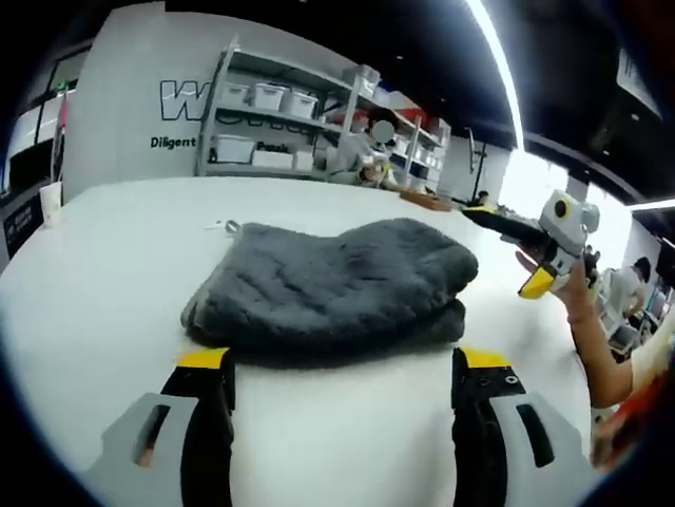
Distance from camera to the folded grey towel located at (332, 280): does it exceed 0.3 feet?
yes
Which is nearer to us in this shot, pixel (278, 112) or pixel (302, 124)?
pixel (278, 112)
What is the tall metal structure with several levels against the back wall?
It is a shelving unit.
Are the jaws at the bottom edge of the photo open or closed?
The jaws are open, with a wide gap between them.
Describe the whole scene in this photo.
A dark grey, fluffy folded cloth lies on a white table in front of a gripper with yellow-tipped jaws. On the right, a hand holds another yellow, black and light grey gripper device. Behind the table are shelves with white bins, a wall with lettering, and other people in a room with bright strip lights.
